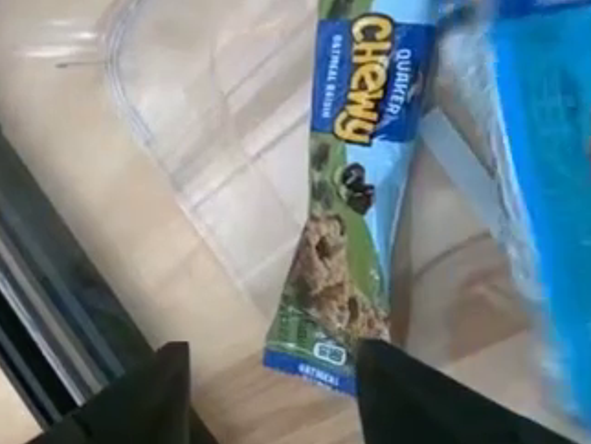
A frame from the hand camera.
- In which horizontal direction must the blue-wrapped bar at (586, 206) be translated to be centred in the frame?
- left
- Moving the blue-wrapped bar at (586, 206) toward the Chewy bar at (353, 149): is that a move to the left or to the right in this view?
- left
